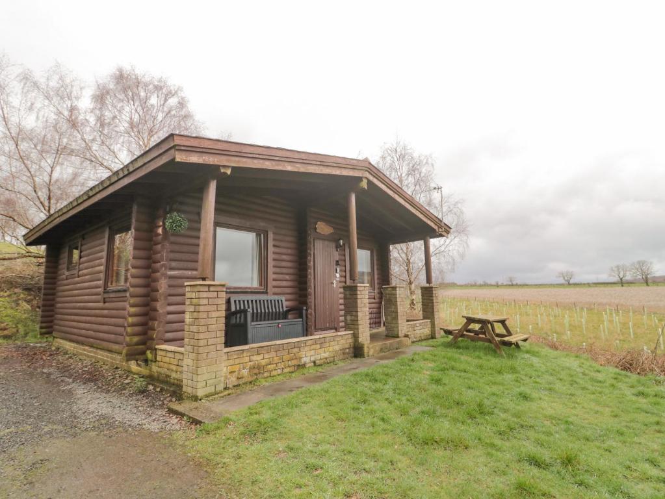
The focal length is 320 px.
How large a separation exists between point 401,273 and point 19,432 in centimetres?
1666

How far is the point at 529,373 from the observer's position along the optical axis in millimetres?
5539

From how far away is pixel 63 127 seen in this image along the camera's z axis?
14391 millimetres

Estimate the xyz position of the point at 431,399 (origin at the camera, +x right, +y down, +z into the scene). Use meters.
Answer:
(1.23, 1.88, 4.03)

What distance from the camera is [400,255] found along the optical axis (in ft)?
58.3

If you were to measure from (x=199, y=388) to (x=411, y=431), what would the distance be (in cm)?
261

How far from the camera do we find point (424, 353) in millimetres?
6449

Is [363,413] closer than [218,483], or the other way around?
[218,483]

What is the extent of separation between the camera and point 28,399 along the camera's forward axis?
4.59 metres

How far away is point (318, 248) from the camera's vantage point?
27.7ft

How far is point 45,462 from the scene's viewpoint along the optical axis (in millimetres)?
2818

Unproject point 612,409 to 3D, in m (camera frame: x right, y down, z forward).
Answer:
(3.69, 2.12, 4.27)

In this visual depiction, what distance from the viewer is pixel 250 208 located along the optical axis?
7.13 meters

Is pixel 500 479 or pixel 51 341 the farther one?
pixel 51 341

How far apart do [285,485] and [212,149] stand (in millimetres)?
4250

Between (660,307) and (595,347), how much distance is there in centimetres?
1230

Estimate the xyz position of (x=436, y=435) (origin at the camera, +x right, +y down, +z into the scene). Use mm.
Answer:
(995, 1782, 3094)

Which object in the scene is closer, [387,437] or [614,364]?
[387,437]

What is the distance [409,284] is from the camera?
1747 centimetres

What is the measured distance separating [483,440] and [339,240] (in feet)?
21.2

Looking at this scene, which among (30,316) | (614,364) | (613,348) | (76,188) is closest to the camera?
(614,364)

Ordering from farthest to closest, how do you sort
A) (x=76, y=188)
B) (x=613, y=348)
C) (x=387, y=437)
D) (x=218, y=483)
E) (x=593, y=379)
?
(x=76, y=188) → (x=613, y=348) → (x=593, y=379) → (x=387, y=437) → (x=218, y=483)

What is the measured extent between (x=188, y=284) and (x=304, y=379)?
2200 mm
